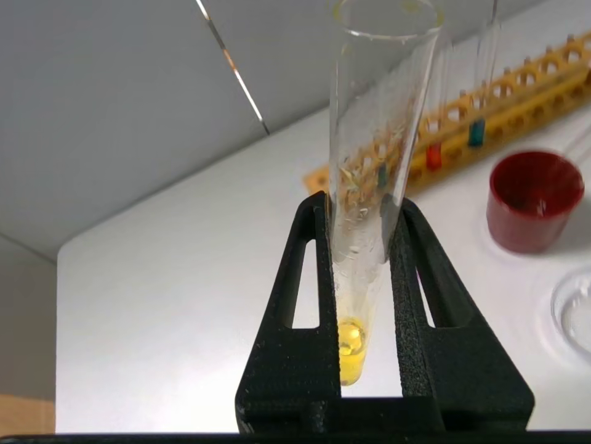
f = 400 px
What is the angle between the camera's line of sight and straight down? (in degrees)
37
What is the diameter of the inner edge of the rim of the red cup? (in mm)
74
